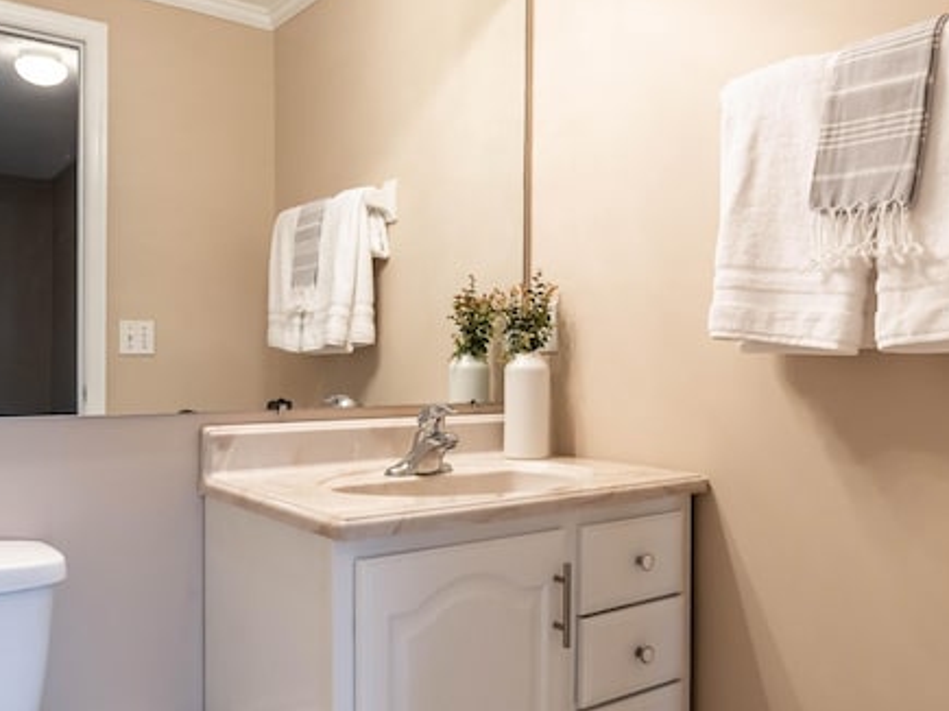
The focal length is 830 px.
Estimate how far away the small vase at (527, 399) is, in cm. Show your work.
Edges: (527, 352), (527, 459)
True span ≈ 22.2 cm
Span in the image = 459 - 352 = 107 px
Distance from the camera = focal length · true span / span in the image = 830 · 22.2 / 107 = 172.2 cm
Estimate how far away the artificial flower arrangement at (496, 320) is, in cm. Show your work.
Edges: (448, 316), (556, 316)
True span ≈ 23.3 cm
Span in the image = 556 - 448 = 108 px
Distance from the camera = focal length · true span / span in the image = 830 · 23.3 / 108 = 179.1 cm
